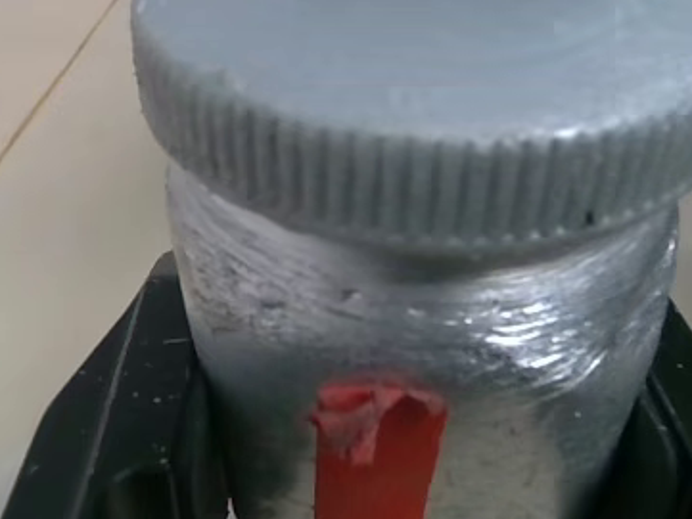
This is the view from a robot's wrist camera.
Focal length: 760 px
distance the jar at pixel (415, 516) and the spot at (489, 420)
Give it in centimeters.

Estimated: 1.3 cm.

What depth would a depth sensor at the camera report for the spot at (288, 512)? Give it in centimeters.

It's about 7.1 cm away.

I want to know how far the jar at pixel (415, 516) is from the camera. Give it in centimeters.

The jar at pixel (415, 516) sits about 6.7 cm away.

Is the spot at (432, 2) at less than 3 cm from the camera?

No.

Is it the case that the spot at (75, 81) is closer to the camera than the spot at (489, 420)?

No.

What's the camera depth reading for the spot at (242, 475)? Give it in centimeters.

7.2 cm, roughly.

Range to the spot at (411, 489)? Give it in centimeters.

Depth: 6.4 cm.

